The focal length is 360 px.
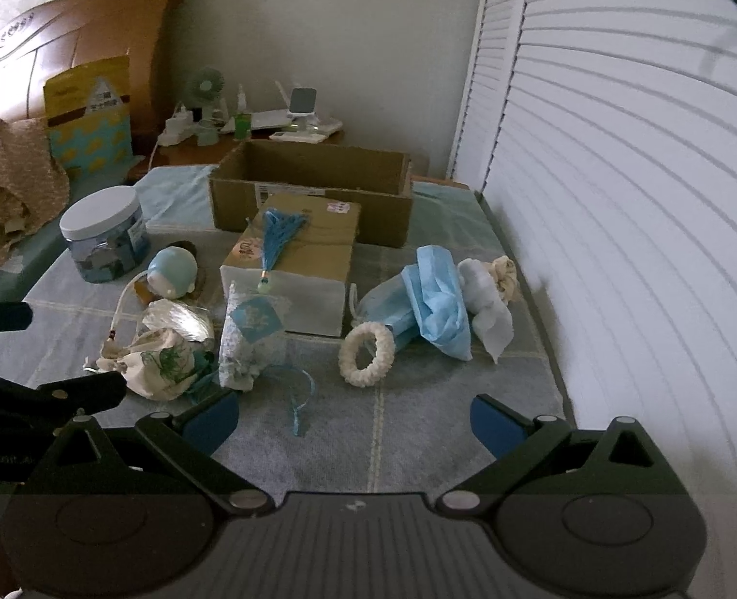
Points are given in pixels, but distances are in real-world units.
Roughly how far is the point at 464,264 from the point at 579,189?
13.9 cm

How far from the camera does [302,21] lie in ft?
2.569

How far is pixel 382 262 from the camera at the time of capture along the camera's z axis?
370 mm

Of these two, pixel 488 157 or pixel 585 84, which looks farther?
pixel 488 157

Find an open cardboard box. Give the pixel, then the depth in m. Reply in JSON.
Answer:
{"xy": [315, 191], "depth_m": 0.353}

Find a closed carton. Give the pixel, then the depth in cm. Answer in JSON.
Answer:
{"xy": [294, 264], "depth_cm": 25.6}

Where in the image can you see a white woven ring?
(368, 349)

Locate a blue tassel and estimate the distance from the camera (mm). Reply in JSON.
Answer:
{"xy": [276, 236], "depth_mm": 268}

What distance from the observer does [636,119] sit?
19.3cm

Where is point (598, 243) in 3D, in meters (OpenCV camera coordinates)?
(0.193, -0.048, 0.255)

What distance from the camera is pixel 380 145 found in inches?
40.81

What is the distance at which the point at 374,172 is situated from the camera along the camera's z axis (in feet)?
1.524

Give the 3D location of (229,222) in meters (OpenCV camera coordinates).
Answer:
(-0.157, -0.088, 0.384)

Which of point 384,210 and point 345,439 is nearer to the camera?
point 345,439

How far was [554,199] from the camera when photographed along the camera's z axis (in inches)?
13.23

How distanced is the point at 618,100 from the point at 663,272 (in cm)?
15.2

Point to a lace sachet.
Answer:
(244, 339)

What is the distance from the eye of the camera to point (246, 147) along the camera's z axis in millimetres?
444

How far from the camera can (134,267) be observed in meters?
0.331

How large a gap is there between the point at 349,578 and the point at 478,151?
838 mm

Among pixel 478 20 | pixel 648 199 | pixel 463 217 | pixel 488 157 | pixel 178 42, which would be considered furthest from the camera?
pixel 178 42

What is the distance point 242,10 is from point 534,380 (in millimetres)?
1134

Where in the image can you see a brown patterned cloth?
(15, 191)
